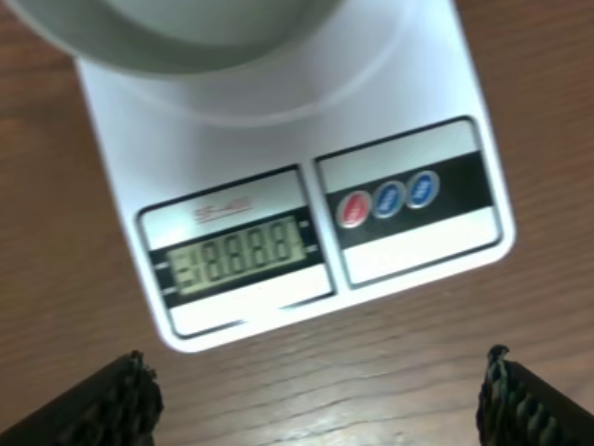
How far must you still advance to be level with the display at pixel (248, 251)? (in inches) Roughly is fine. Approximately 4 inches.
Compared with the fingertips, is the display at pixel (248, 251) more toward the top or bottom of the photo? The display at pixel (248, 251) is closer to the top edge than the fingertips.
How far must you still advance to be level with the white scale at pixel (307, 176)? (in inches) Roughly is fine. Approximately 4 inches.
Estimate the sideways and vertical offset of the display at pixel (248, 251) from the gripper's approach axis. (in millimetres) Move the gripper 29 millimetres to the left and 29 millimetres down.
